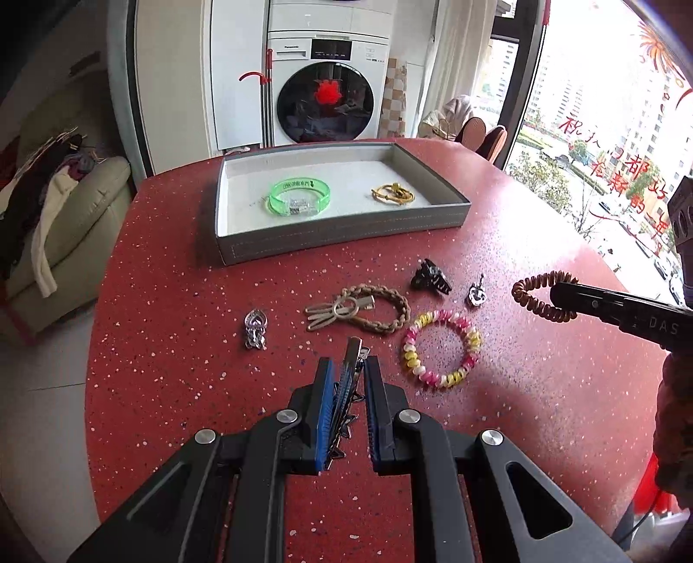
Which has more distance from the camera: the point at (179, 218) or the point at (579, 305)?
The point at (179, 218).
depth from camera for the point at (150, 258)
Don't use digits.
Twenty-four centimetres.
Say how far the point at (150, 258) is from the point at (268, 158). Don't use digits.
Twenty-three centimetres.
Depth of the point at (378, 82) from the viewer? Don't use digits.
One hundred four centimetres.
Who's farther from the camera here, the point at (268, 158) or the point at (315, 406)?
The point at (268, 158).
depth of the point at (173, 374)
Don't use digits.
Seventeen centimetres.
